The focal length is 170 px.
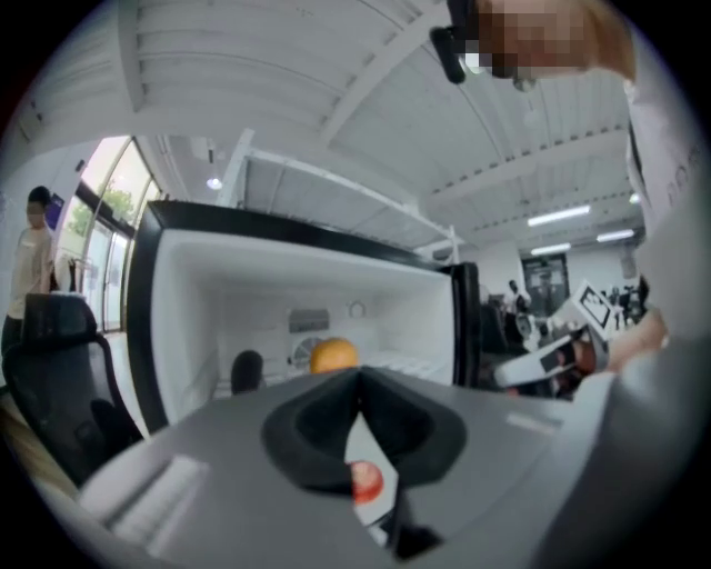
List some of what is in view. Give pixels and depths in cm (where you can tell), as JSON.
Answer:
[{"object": "orange", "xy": [333, 356], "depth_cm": 19.9}, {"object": "apple", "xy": [367, 480]}]

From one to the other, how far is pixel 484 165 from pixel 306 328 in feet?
8.963

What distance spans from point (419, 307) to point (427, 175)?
2.402m

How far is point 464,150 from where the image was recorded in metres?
1.444

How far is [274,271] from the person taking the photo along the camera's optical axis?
170mm

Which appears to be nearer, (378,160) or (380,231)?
(380,231)

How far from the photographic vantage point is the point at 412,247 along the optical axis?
6.587ft

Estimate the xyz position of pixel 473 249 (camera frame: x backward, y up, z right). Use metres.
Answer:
(-4.150, 1.004, 3.328)

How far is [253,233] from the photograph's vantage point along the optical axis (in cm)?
10.9

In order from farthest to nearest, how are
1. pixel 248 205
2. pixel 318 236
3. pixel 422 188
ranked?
pixel 422 188 → pixel 248 205 → pixel 318 236

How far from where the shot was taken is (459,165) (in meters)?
1.687

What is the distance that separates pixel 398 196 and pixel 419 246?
30.37 inches

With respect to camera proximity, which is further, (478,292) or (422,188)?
(422,188)

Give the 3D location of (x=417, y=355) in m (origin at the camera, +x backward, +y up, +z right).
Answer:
(-0.322, -0.146, 0.126)

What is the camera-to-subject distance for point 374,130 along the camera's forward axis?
1343 millimetres

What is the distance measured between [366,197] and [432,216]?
236.3 centimetres

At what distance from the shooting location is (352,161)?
155.9 cm

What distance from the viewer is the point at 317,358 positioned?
0.198m
